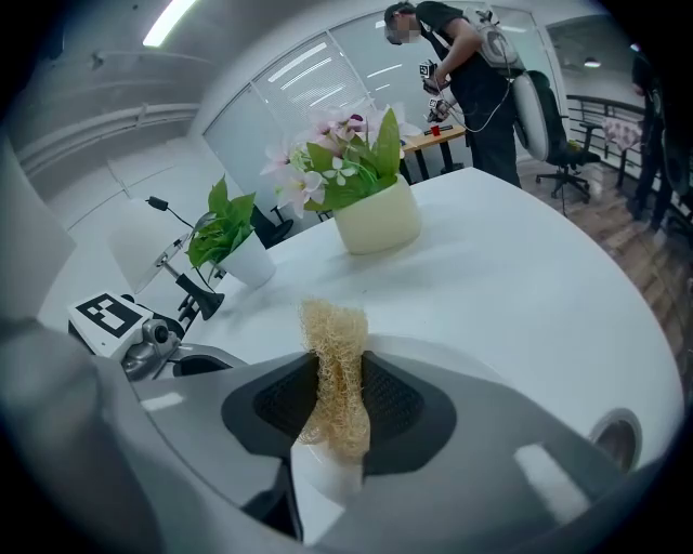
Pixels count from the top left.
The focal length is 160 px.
> From the camera's point of view, which is nearer: the surface at (296, 401) or the sponge near (334, 373)?
surface at (296, 401)
> Please determine how far apart the surface at (393, 330) and the sponge near (334, 373) are. Measure in mm.
66
> Determine whether the surface at (272, 325) or the surface at (484, 343) is closer to the camera.
surface at (484, 343)
> Which one is more in the foreground, the surface at (325, 388) or the surface at (195, 229)?
surface at (325, 388)
> Distance of the surface at (296, 401) relative to the surface at (484, 343)? Measure in mm.
130
> Could you estimate how far the surface at (393, 330) is from the camera? Measure in mm.
136
